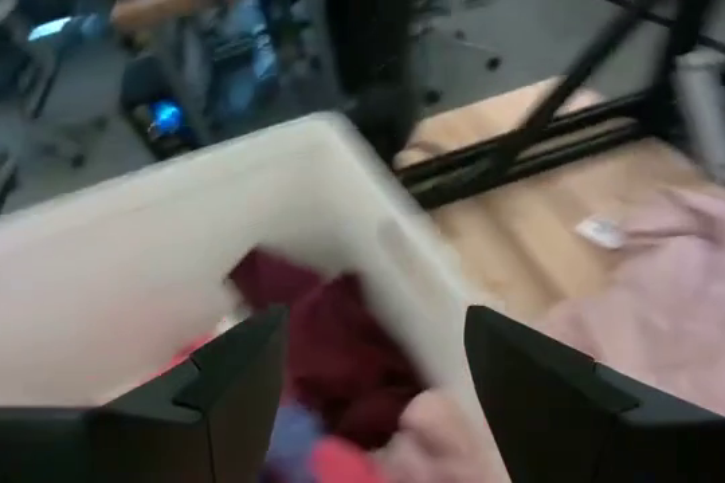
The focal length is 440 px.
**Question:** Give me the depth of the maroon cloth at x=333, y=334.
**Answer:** about 323 mm

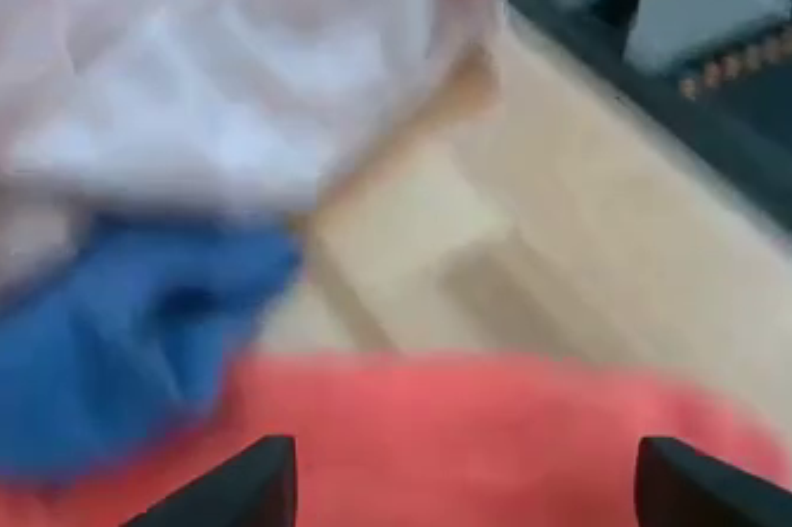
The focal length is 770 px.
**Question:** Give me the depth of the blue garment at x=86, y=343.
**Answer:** about 137 mm

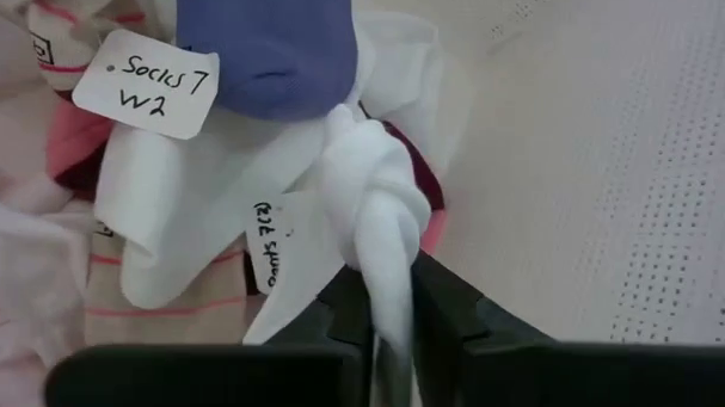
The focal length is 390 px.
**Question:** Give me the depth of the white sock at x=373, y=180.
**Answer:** about 88 mm

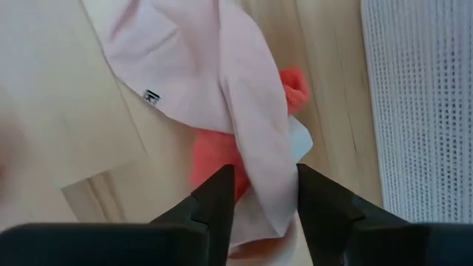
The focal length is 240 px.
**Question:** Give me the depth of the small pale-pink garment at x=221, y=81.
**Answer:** about 100 mm

